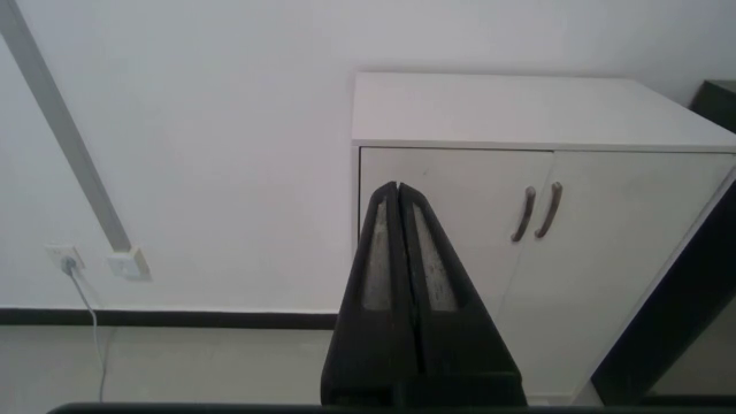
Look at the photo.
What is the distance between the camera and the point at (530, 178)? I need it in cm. Somewhere near 44.0 cm.
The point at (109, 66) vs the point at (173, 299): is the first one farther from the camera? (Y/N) N
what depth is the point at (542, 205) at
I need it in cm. 46.4 cm.
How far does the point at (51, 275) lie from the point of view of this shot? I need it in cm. Around 88.7 cm.
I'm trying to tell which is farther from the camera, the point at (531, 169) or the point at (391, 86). The farther one is the point at (391, 86).
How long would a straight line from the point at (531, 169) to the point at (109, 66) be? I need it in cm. Best guess: 65.9 cm.
